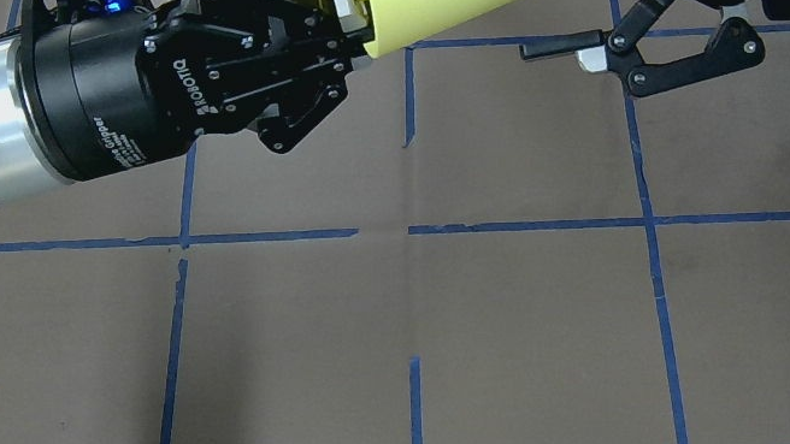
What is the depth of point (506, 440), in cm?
79.0
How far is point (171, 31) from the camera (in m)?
0.381
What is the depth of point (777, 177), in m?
0.883
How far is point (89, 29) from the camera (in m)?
0.391
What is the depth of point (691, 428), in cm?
78.3
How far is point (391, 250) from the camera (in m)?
0.874
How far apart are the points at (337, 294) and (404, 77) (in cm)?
27.1
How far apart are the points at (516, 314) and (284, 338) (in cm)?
23.1
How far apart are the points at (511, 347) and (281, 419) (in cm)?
23.4
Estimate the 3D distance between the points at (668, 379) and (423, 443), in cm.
24.3
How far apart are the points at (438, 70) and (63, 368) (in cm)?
51.5
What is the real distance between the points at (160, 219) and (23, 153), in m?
0.519
